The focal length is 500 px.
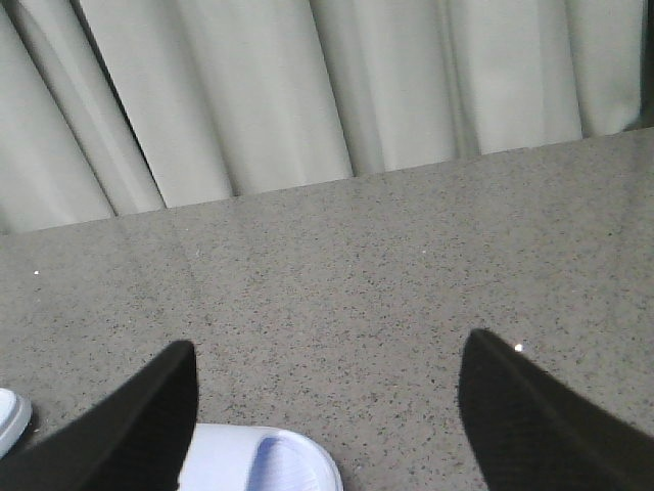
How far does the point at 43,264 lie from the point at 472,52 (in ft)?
1.911

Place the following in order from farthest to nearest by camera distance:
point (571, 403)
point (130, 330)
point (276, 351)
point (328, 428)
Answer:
point (130, 330) > point (276, 351) > point (328, 428) > point (571, 403)

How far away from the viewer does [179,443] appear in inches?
3.67

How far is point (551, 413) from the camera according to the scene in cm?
7.8

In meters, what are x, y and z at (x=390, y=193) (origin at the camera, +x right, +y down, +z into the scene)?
(0.072, -0.049, 0.600)

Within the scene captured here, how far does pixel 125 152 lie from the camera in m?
0.659

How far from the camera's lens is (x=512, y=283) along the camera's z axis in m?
0.420

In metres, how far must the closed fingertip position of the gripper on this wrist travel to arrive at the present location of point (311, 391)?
0.261

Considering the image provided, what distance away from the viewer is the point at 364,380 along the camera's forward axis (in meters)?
0.364

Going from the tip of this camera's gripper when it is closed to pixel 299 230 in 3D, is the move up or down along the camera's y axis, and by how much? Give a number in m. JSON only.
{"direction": "up", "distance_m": 0.036}

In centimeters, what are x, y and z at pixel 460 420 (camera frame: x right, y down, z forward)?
(8.1, 11.7, 31.7)

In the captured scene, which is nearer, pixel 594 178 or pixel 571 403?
pixel 571 403

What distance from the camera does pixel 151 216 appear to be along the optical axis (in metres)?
0.687

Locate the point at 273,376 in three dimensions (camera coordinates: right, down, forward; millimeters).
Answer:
(-44, 109, 385)

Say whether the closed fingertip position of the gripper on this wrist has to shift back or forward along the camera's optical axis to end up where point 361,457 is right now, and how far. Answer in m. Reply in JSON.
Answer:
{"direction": "forward", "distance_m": 0.194}

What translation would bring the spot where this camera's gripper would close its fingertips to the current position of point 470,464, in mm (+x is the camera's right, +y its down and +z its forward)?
(81, 102, 177)

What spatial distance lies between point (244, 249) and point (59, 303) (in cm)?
20.4

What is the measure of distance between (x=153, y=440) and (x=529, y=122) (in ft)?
2.054

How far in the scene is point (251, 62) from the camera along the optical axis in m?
0.613

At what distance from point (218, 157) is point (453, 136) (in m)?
0.308

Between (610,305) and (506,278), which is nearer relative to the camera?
(610,305)

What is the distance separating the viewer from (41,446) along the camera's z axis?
0.074m

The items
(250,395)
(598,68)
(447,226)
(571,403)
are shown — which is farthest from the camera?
(598,68)

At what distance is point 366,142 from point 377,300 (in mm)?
281

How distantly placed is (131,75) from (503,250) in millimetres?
471

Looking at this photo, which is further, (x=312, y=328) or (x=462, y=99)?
(x=462, y=99)

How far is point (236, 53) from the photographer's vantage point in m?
0.613
